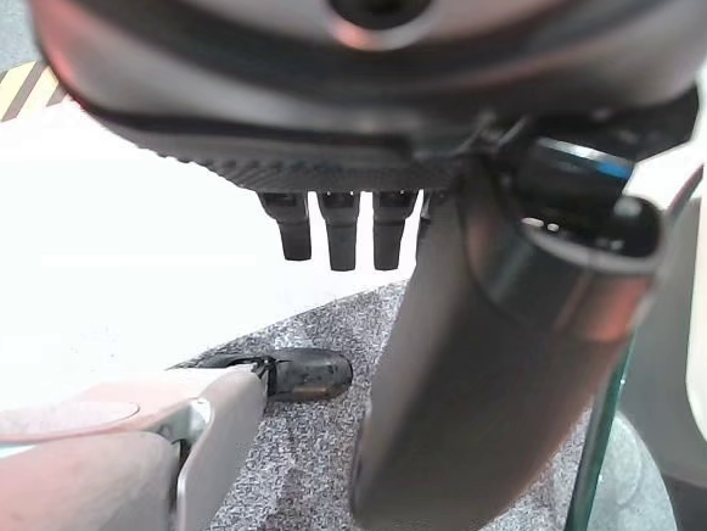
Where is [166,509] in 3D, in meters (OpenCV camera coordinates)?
(-0.048, 0.063, 0.094)

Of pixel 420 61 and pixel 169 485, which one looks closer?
pixel 420 61

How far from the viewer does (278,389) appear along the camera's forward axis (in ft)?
1.514

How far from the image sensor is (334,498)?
467 mm

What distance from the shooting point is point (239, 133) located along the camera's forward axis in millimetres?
61

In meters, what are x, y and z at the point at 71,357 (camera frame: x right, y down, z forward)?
(-0.363, 0.119, 0.486)

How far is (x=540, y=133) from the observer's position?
0.179 feet

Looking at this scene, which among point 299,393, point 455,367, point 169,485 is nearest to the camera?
point 455,367

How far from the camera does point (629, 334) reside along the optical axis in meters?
0.062

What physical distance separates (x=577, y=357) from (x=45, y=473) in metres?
0.106

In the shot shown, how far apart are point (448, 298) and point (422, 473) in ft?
0.159

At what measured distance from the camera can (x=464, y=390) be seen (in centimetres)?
7.4

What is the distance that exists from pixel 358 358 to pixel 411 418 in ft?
1.428

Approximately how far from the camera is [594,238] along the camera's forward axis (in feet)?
0.178

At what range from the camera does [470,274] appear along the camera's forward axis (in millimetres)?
65

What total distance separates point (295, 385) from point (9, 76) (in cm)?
62.7

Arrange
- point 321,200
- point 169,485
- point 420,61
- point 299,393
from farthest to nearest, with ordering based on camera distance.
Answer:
point 299,393 > point 321,200 > point 169,485 > point 420,61

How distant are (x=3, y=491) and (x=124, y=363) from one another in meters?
0.446

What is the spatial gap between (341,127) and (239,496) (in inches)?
20.67

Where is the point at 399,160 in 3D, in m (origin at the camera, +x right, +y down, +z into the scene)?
(0.008, -0.018, 0.064)

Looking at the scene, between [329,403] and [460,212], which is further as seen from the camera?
[329,403]

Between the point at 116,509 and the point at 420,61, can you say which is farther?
the point at 116,509

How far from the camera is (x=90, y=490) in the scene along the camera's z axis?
0.074 m
